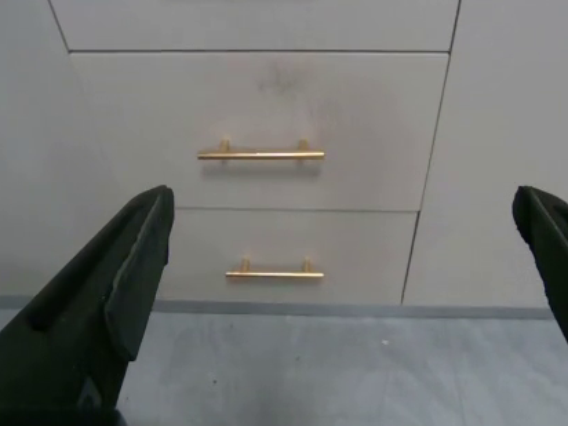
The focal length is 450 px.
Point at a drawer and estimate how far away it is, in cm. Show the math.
Position in the image: (145, 4)
Edge pixels: (53, 6), (457, 6)
Span in pixels = 457 − 53 = 404 px
True span ≈ 40.6 cm
Depth = focal length × true span ÷ span in pixels = 450 × 40.6 ÷ 404 = 45.2 cm
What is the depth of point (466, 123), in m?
0.539
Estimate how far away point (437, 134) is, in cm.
55.1
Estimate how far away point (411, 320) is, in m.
0.799
